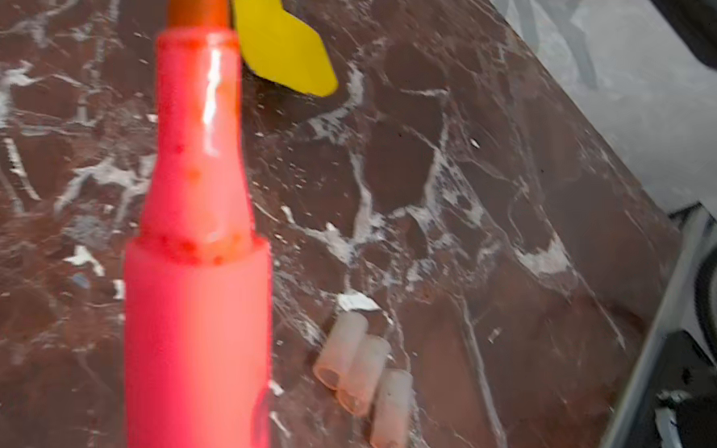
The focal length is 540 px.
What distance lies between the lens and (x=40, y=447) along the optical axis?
0.181 m

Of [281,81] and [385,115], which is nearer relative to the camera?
[281,81]

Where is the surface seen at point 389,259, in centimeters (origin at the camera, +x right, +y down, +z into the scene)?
(1.4, 1.9, 34.6)

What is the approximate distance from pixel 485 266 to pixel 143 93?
0.815ft

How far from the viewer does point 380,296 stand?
32.8 cm

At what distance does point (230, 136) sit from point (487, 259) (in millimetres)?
373

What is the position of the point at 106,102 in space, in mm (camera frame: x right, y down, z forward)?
(-129, -59, 256)

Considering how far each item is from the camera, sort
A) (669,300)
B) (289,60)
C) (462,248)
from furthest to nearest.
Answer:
(669,300), (462,248), (289,60)

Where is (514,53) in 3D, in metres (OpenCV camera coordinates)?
(0.144, -0.159, 0.588)

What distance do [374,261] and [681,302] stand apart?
13.12 inches

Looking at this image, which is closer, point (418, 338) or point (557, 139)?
point (418, 338)

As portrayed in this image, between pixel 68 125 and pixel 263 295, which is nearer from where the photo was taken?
pixel 263 295

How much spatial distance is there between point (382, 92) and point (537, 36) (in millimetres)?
340

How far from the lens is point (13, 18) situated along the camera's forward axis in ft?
0.779

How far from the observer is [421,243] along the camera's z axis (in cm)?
37.1

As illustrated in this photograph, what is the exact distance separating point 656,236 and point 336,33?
1.149 feet

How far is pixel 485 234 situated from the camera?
0.421 m

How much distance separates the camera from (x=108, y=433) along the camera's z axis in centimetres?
20.0

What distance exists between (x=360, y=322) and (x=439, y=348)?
66 mm

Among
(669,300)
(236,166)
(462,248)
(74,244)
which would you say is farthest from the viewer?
(669,300)

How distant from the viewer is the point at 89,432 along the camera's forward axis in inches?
7.68

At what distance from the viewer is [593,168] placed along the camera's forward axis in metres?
0.573

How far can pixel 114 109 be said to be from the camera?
0.258 m
